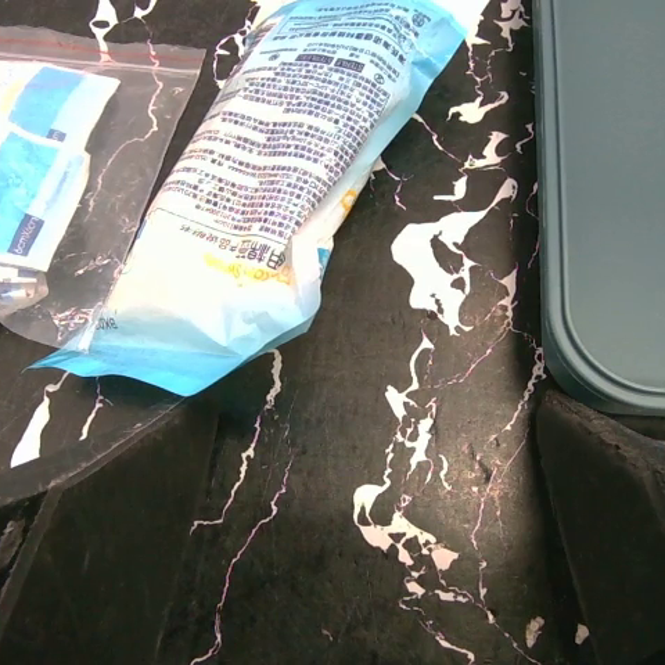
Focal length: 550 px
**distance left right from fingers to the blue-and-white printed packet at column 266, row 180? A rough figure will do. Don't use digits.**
left twenty-nine millimetres

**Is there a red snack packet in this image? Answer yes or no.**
no

